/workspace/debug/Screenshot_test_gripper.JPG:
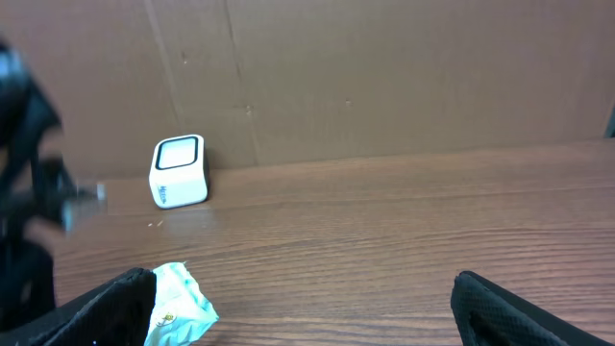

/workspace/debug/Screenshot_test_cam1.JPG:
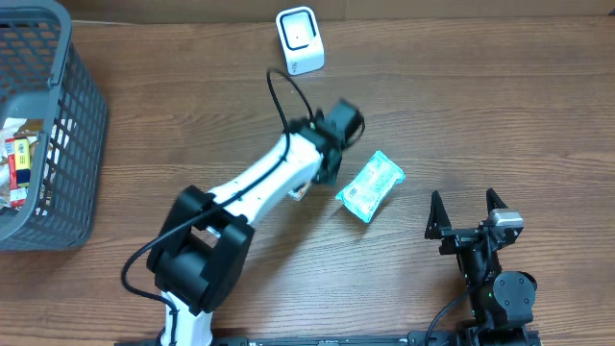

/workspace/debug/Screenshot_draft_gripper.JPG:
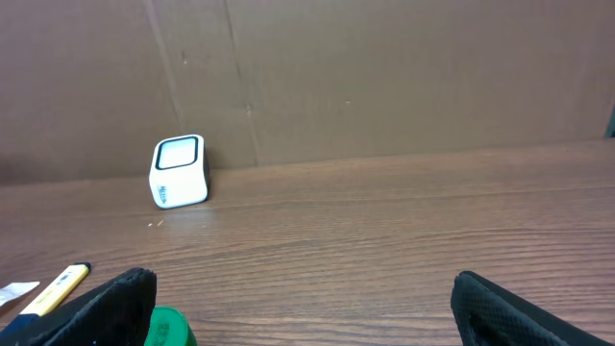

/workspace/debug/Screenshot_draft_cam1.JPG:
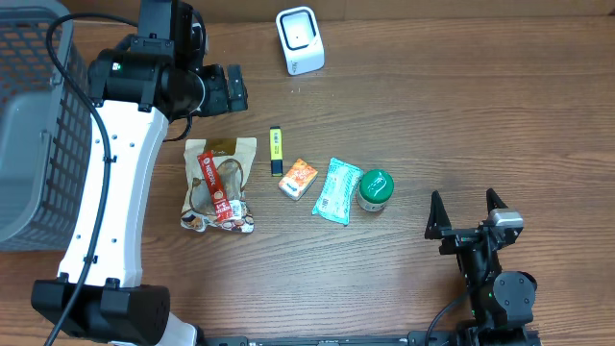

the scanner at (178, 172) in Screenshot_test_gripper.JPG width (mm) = 93
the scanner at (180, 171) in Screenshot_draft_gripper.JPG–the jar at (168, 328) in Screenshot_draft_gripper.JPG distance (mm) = 344
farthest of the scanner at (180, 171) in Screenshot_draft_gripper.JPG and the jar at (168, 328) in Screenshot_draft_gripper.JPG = scanner
